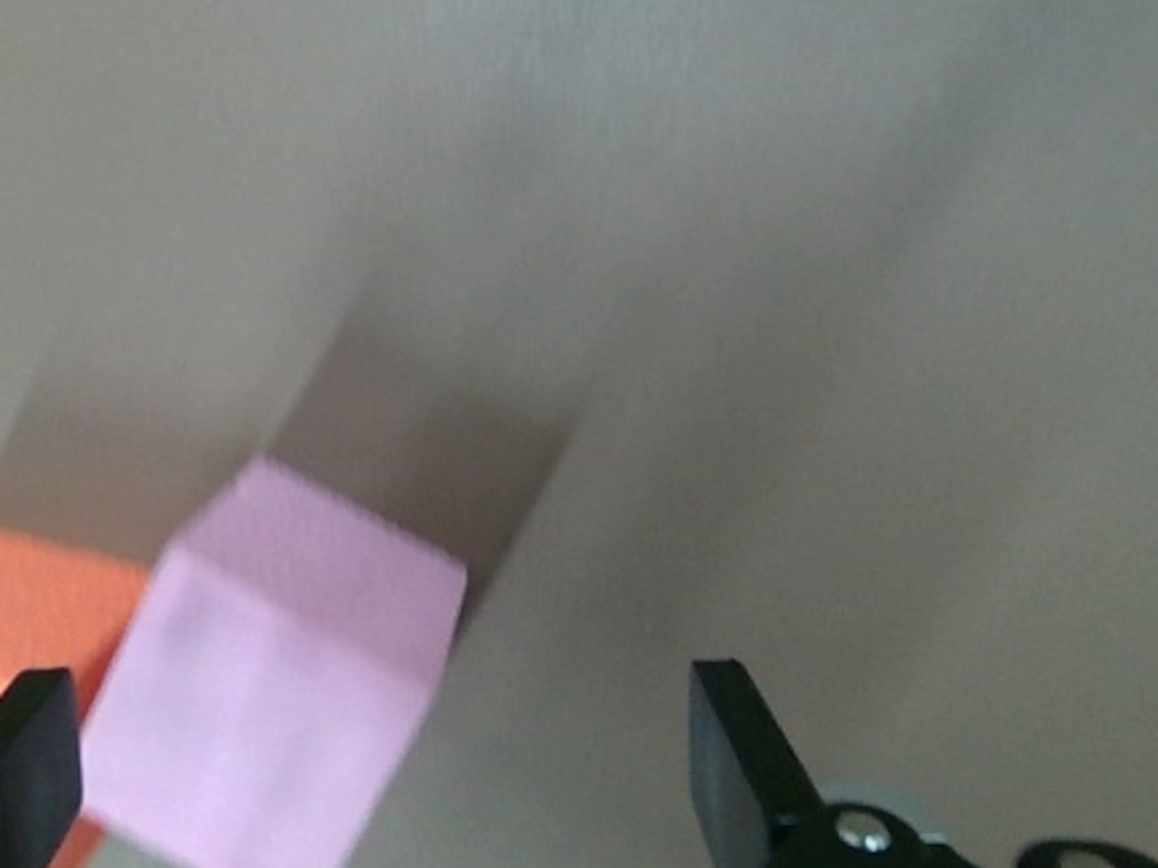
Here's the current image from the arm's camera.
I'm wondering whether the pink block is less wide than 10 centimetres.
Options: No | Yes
Yes
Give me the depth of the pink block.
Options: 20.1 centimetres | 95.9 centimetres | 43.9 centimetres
20.1 centimetres
